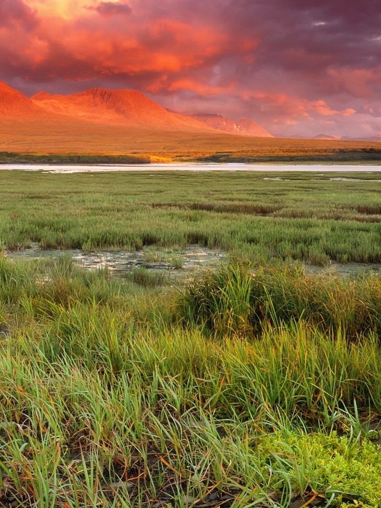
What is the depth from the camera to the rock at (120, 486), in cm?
268.4
